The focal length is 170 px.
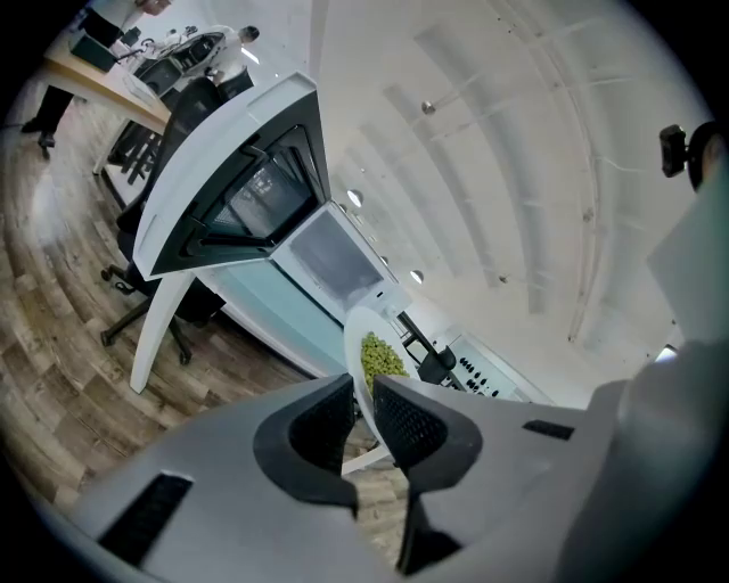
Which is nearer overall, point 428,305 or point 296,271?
point 296,271

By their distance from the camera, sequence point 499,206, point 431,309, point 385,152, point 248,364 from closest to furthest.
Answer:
point 248,364, point 499,206, point 385,152, point 431,309

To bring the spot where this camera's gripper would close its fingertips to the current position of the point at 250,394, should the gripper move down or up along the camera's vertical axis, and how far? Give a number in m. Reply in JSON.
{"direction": "down", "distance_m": 0.552}

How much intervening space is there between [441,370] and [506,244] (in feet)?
10.196

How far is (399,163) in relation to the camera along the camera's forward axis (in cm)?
356.2

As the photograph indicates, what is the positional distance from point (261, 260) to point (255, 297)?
16.7cm

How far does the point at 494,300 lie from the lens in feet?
13.897

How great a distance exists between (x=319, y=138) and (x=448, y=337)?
6034mm

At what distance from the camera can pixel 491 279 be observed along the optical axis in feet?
13.481

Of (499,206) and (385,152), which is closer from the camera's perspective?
(499,206)

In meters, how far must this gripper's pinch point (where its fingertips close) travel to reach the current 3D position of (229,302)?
0.327

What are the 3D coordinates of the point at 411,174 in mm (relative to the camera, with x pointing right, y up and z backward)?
(1168, 2818, -3605)

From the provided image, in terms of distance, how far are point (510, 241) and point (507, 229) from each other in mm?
294

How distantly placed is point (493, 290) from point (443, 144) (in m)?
4.086

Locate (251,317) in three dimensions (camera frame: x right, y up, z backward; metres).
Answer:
(-0.226, -0.052, -0.311)

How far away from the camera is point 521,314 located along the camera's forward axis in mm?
3479

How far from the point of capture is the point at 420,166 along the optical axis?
127.10 inches

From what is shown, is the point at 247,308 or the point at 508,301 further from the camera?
the point at 508,301

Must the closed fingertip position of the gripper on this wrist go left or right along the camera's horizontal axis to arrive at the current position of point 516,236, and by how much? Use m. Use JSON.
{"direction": "right", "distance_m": 2.912}

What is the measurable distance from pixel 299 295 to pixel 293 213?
235mm

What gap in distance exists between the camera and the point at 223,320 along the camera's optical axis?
1.001 metres

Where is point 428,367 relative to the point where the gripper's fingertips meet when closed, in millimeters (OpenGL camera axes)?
(667, -726, -1516)

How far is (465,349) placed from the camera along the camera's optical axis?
4.836 metres

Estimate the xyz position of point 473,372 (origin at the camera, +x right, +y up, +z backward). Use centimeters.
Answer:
(329.8, -244.4, -437.6)

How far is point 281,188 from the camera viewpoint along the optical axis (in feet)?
0.778

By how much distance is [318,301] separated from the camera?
0.540 meters

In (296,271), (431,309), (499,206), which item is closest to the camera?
(296,271)
